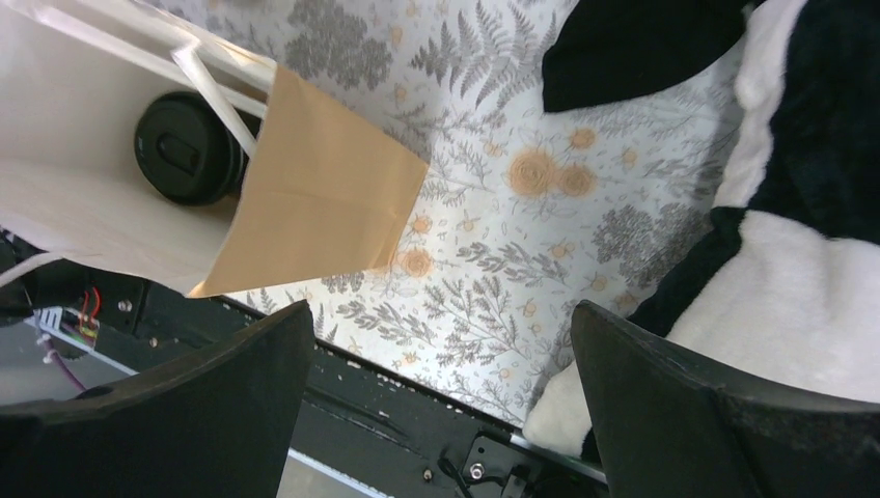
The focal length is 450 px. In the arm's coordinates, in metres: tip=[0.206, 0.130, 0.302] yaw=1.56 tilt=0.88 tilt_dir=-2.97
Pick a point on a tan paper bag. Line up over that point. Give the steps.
Tan paper bag: pixel (312, 225)
Spot straight below the gripper: (512, 269)
Offset right in the picture ≈ -0.102 m
Offset up in the picture ≈ 0.034 m
Picture right, in the arm's axes = (cos(yaw), sin(yaw)) = (cos(1.56), sin(1.56)) = (0.011, 1.000)
Picture up, in the arm's axes = (-sin(yaw), cos(yaw)) = (-1.000, 0.011)
Move = offset right · picture right + offset up · picture up = -0.102 · (0.011, 1.000) + 0.034 · (-1.000, 0.011) = (-0.035, -0.102) m
Goal = tip + move = (0.206, 0.130) + (-0.035, -0.102) = (0.171, 0.028) m
Distance to move = √((-0.035)² + (-0.102)²) = 0.108 m
Lined up to begin with (within 0.02 m)? 0.108 ≥ 0.02, so no
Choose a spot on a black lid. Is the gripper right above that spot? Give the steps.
Black lid: pixel (188, 150)
Spot straight below the gripper: (512, 269)
Offset right in the picture ≈ -0.233 m
Offset up in the picture ≈ 0.095 m
Picture right, in the arm's axes = (cos(yaw), sin(yaw)) = (cos(1.56), sin(1.56)) = (0.011, 1.000)
Picture up, in the arm's axes = (-sin(yaw), cos(yaw)) = (-1.000, 0.011)
Move = offset right · picture right + offset up · picture up = -0.233 · (0.011, 1.000) + 0.095 · (-1.000, 0.011) = (-0.098, -0.232) m
Goal = tip + move = (0.206, 0.130) + (-0.098, -0.232) = (0.108, -0.102) m
Distance to move = √((-0.098)² + (-0.232)²) = 0.252 m
Lined up (within 0.02 m)? 0.252 ≥ 0.02, so no
